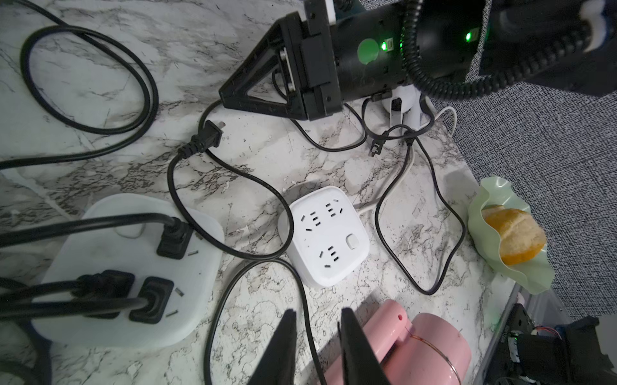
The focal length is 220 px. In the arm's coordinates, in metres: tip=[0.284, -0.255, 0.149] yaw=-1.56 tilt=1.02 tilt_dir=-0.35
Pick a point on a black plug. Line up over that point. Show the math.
Black plug: pixel (206, 139)
Spot straight below the gripper: (315, 318)
Error right in the image ≈ -0.063 m
Error up in the image ≈ 0.148 m
Image right, in the arm's axes = (cos(yaw), sin(yaw)) = (cos(-1.56), sin(-1.56)) = (0.011, -1.000)
Image up, in the arm's axes = (-sin(yaw), cos(yaw)) = (1.000, 0.011)
Move = error right × image right + error up × image up = -0.063 × (0.011, -1.000) + 0.148 × (1.000, 0.011) = (0.147, 0.065) m
Goal = tip + move = (0.284, -0.255) + (0.147, 0.065) = (0.431, -0.190) m
Distance to move = √(0.147² + 0.065²) = 0.161 m
Already lined up (within 0.02 m)? 0.161 ≥ 0.02, so no
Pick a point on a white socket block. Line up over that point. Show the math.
White socket block: pixel (328, 247)
Spot straight below the gripper: (315, 318)
Error right in the image ≈ 0.076 m
Error up in the image ≈ 0.060 m
Image right, in the arm's axes = (cos(yaw), sin(yaw)) = (cos(-1.56), sin(-1.56)) = (0.011, -1.000)
Image up, in the arm's axes = (-sin(yaw), cos(yaw)) = (1.000, 0.011)
Move = error right × image right + error up × image up = 0.076 × (0.011, -1.000) + 0.060 × (1.000, 0.011) = (0.061, -0.075) m
Goal = tip + move = (0.284, -0.255) + (0.061, -0.075) = (0.345, -0.330) m
Distance to move = √(0.061² + (-0.075)²) = 0.097 m
Already lined up (within 0.02 m)? 0.097 ≥ 0.02, so no
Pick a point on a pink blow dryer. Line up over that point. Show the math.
Pink blow dryer: pixel (429, 358)
Spot straight below the gripper: (315, 318)
Error right in the image ≈ 0.179 m
Error up in the image ≈ -0.040 m
Image right, in the arm's axes = (cos(yaw), sin(yaw)) = (cos(-1.56), sin(-1.56)) = (0.011, -1.000)
Image up, in the arm's axes = (-sin(yaw), cos(yaw)) = (1.000, 0.011)
Move = error right × image right + error up × image up = 0.179 × (0.011, -1.000) + (-0.040) × (1.000, 0.011) = (-0.038, -0.179) m
Goal = tip + move = (0.284, -0.255) + (-0.038, -0.179) = (0.246, -0.434) m
Distance to move = √((-0.038)² + (-0.179)²) = 0.183 m
Already lined up (within 0.02 m)? 0.183 ≥ 0.02, so no
